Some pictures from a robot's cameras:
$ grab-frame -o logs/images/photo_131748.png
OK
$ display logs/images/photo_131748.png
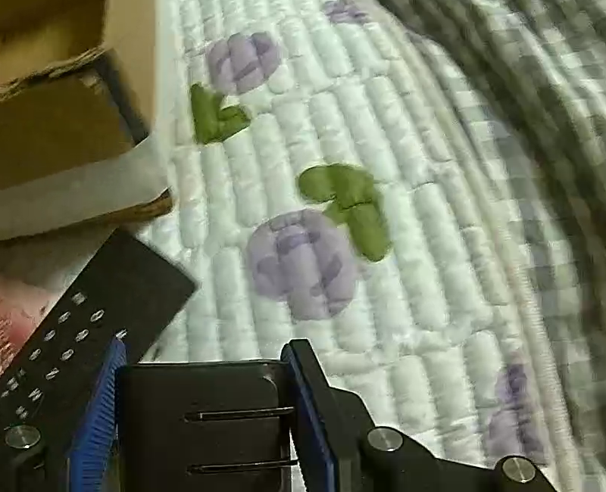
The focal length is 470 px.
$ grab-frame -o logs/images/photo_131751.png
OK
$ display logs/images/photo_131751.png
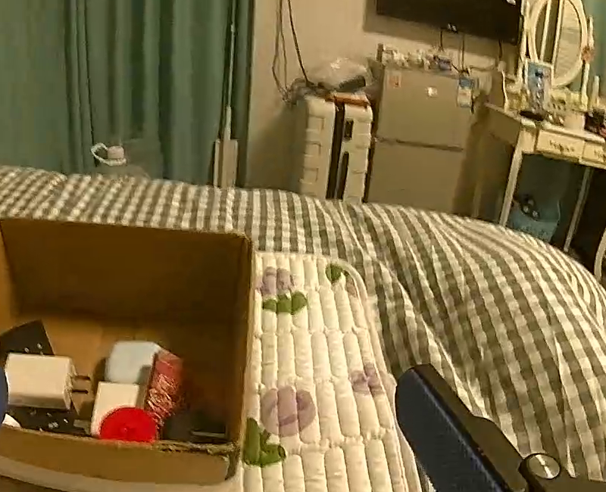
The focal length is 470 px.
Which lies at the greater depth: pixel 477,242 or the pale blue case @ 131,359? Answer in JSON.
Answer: {"estimate": "pixel 477,242"}
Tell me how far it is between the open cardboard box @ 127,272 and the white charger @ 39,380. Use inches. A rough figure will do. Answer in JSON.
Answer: {"estimate_in": 5}
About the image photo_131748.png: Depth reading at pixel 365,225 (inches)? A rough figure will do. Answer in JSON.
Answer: {"estimate_in": 8}
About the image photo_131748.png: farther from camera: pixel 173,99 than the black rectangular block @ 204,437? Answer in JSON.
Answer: {"estimate": true}
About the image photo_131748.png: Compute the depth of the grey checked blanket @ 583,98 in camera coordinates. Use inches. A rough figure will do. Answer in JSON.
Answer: {"estimate_in": 7}
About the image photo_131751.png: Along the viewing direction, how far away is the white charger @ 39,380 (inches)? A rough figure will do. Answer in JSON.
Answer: {"estimate_in": 12}
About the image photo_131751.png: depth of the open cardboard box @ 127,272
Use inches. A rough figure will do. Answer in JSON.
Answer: {"estimate_in": 15}
